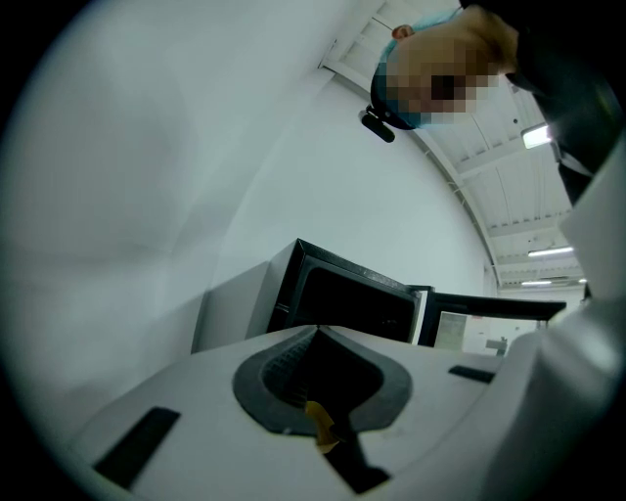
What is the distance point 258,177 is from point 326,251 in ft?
1.580

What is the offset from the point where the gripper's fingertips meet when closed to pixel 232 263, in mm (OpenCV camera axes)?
(-290, -10, 354)

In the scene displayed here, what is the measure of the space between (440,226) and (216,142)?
6.010 feet

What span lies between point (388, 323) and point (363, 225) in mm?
518

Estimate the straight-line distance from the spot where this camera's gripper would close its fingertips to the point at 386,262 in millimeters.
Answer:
797

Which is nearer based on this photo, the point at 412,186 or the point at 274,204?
the point at 274,204

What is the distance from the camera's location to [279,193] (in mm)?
572

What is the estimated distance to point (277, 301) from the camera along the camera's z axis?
0.202 metres

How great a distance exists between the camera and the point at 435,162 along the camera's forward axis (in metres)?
1.512

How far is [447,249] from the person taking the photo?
1.235 metres

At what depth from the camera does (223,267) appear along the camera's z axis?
447 millimetres

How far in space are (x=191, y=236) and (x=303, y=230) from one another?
409 mm

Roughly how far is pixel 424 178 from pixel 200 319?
195.9 cm

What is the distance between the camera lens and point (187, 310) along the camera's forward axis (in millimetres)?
352

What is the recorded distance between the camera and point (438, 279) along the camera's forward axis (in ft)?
3.515

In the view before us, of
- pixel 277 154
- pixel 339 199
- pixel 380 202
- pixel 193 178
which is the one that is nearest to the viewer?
pixel 193 178

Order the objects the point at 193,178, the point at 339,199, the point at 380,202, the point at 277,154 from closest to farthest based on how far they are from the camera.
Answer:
the point at 193,178 < the point at 277,154 < the point at 339,199 < the point at 380,202

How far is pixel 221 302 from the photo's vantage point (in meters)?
0.427

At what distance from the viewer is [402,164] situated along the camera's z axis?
3.504 ft

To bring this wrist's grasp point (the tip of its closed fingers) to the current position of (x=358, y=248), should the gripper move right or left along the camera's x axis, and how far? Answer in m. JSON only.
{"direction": "right", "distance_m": 0.208}

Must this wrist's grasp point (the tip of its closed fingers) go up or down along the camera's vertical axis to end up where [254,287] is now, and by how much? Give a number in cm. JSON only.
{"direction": "down", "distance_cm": 7.3}

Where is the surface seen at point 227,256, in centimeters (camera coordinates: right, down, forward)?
(-29.7, 2.0, 45.7)

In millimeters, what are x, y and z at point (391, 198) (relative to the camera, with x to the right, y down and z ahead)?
(519, -359, 907)

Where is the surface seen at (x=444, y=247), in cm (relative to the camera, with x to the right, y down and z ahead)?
(129.2, -3.9, 120.1)

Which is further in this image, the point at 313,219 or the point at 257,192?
the point at 313,219

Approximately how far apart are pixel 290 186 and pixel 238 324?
57.1 centimetres

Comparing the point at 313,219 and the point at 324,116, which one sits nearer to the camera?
the point at 313,219
